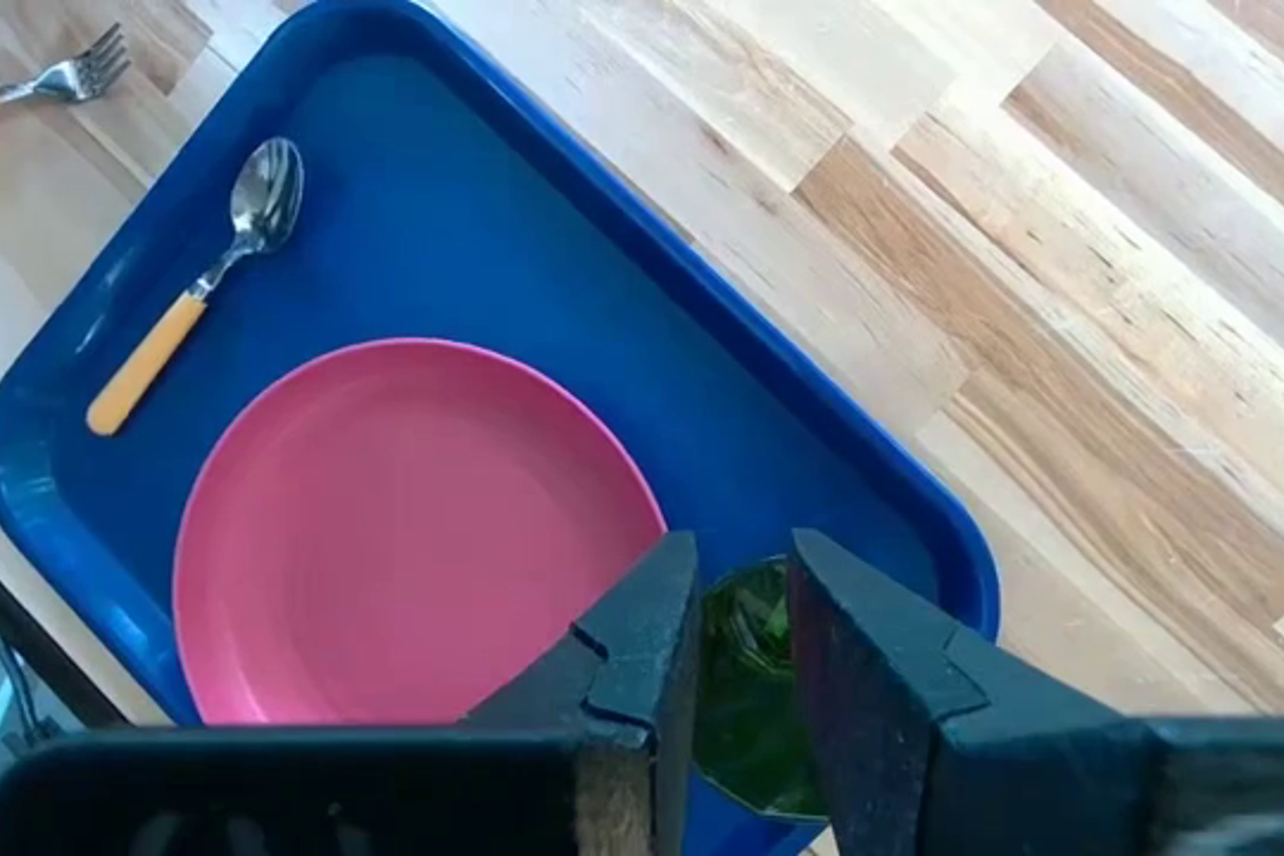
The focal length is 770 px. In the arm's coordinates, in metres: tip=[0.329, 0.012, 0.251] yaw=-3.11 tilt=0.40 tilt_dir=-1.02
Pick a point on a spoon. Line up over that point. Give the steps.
Spoon: at (267, 189)
Going straight down, the gripper lands at: (812, 463)
Gap right in the image: about -0.272 m
Gap up in the image: about 0.138 m
Image right, in the arm's axes = (cos(yaw), sin(yaw)) = (cos(-3.11), sin(-3.11)) = (-1.000, -0.032)
Image up, in the arm's axes = (-sin(yaw), cos(yaw)) = (0.032, -1.000)
Move = gap right * image right + gap up * image up = -0.272 * (-1.000, -0.032) + 0.138 * (0.032, -1.000) = (0.276, -0.129) m
Goal = tip + move = (0.329, 0.012) + (0.276, -0.129) = (0.605, -0.117) m
Length of the move = sqrt(0.276^2 + (-0.129)^2) = 0.305 m
Lined up to begin with (within 0.02 m)? 0.305 >= 0.02, so no
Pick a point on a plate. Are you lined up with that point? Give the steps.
Plate: at (419, 510)
Going straight down, the gripper lands at: (812, 463)
Gap right in the image: about -0.194 m
Gap up in the image: about -0.025 m
Image right, in the arm's axes = (cos(yaw), sin(yaw)) = (cos(-3.11), sin(-3.11)) = (-1.000, -0.032)
Image up, in the arm's axes = (-sin(yaw), cos(yaw)) = (0.032, -1.000)
Move = gap right * image right + gap up * image up = -0.194 * (-1.000, -0.032) + (-0.025) * (0.032, -1.000) = (0.193, 0.031) m
Goal = tip + move = (0.329, 0.012) + (0.193, 0.031) = (0.522, 0.043) m
Length of the move = sqrt(0.193^2 + 0.031^2) = 0.195 m
Lined up (within 0.02 m)? 0.195 >= 0.02, so no
